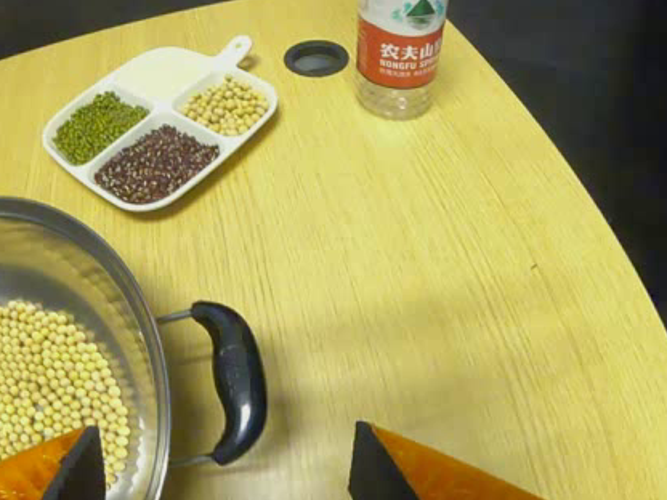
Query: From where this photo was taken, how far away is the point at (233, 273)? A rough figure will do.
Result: 30 cm
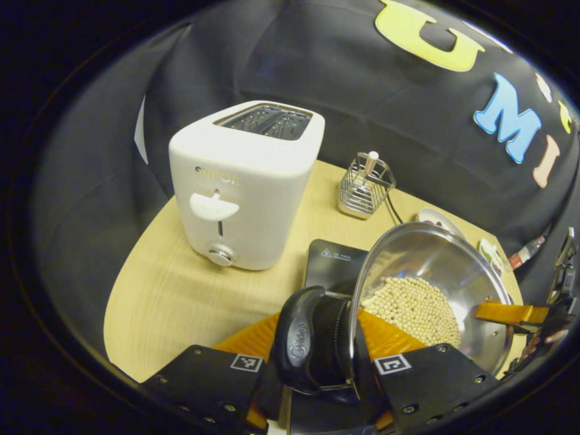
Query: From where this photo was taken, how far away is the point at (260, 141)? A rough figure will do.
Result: 14 cm
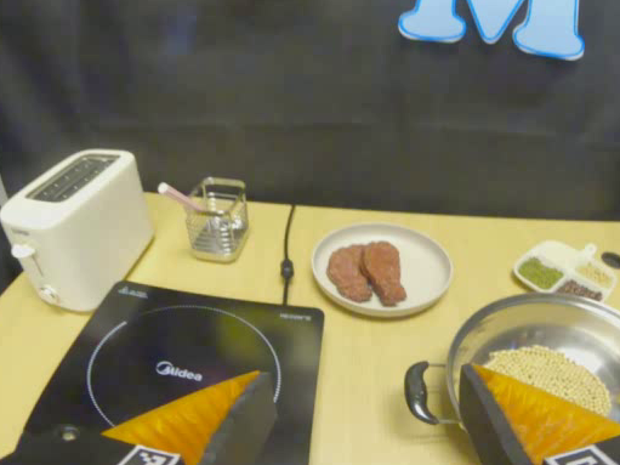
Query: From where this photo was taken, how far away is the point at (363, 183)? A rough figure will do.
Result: 78 cm
